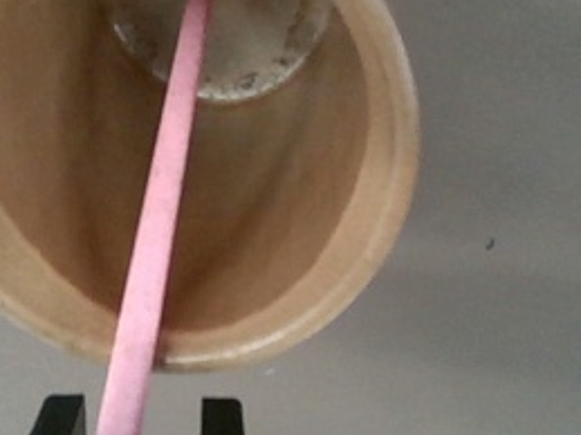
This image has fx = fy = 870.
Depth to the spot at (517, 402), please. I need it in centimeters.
30.9

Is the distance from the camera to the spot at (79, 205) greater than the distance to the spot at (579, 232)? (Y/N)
N

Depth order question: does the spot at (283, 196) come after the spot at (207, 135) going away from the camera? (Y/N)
N

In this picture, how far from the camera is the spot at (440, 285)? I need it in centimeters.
28.9

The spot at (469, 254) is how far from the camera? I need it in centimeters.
28.3

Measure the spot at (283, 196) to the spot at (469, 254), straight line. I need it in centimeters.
11.4

